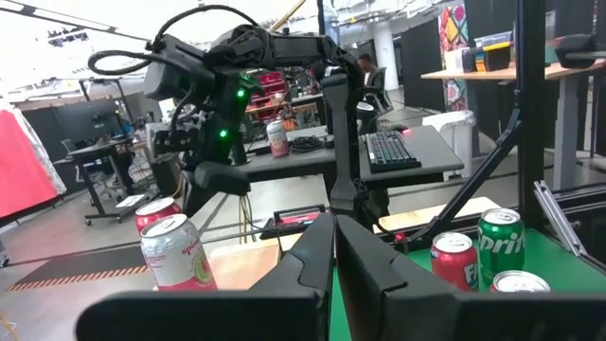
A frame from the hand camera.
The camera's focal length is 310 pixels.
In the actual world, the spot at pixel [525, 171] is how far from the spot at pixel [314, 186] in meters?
approximately 2.89 metres
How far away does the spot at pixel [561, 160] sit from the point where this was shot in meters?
approximately 2.09 metres
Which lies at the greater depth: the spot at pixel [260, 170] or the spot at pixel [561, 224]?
the spot at pixel [260, 170]
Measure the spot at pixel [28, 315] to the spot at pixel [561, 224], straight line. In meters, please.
approximately 3.10 metres
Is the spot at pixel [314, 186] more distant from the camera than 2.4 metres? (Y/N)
Y
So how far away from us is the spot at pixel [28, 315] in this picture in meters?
approximately 2.19 metres
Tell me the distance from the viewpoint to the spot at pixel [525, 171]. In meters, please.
approximately 0.61 metres
